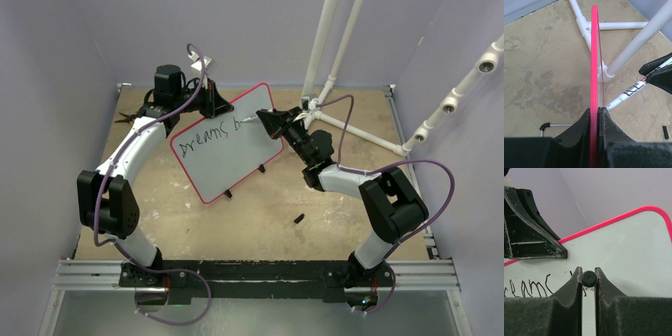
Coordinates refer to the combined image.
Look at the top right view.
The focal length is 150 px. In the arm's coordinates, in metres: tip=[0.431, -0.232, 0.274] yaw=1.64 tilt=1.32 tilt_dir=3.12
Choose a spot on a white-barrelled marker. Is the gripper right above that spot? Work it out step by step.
White-barrelled marker: at (630, 91)
Where the gripper would land: (565, 139)
Error right in the image: about 0.046 m
Error up in the image: about 0.034 m
Image right, in the arm's axes = (cos(yaw), sin(yaw)) = (cos(1.64), sin(1.64)) = (-0.069, 0.998)
Image up, in the arm's axes = (-sin(yaw), cos(yaw)) = (-0.998, -0.069)
Move = error right * image right + error up * image up = 0.046 * (-0.069, 0.998) + 0.034 * (-0.998, -0.069) = (-0.037, 0.044) m
New position = tip + move = (0.431, -0.232) + (-0.037, 0.044) = (0.394, -0.188) m
Distance to move = sqrt((-0.037)^2 + 0.044^2) = 0.057 m
Lined up (within 0.02 m)? 0.057 >= 0.02, so no
